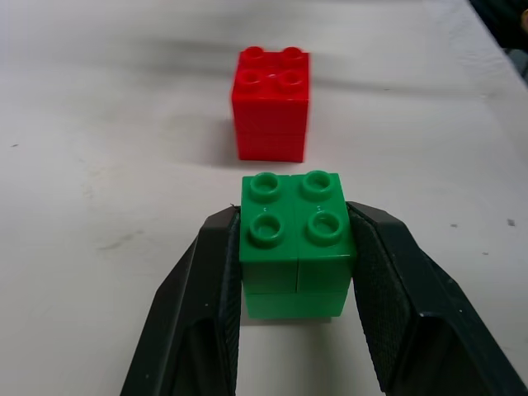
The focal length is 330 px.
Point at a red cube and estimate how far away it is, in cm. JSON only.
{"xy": [270, 94], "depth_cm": 12.4}
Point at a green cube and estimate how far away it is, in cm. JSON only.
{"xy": [268, 238], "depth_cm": 8.3}
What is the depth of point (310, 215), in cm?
8.7
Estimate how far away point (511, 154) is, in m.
0.149
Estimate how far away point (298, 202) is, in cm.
9.4
